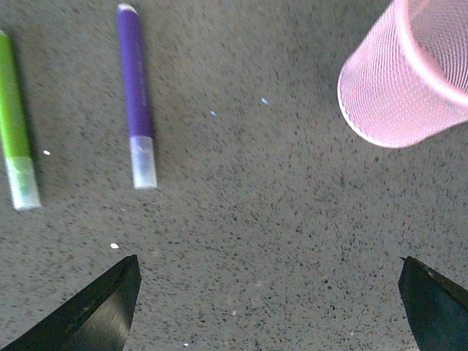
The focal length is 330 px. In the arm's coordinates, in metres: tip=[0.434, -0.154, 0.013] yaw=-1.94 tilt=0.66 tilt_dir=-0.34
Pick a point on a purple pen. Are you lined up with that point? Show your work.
Purple pen: at (131, 41)
Going straight down, the gripper lands at: (250, 256)
Error right in the image: about -0.085 m
Error up in the image: about 0.144 m
Image right, in the arm's axes = (cos(yaw), sin(yaw)) = (cos(-1.94), sin(-1.94)) = (-0.361, -0.933)
Image up, in the arm's axes = (-sin(yaw), cos(yaw)) = (0.933, -0.361)
Move = error right * image right + error up * image up = -0.085 * (-0.361, -0.933) + 0.144 * (0.933, -0.361) = (0.165, 0.027) m
Target = tip + move = (0.434, -0.154) + (0.165, 0.027) = (0.599, -0.127) m
Length of the move = sqrt(0.165^2 + 0.027^2) = 0.167 m
Lined up (within 0.02 m)? 0.167 >= 0.02, so no
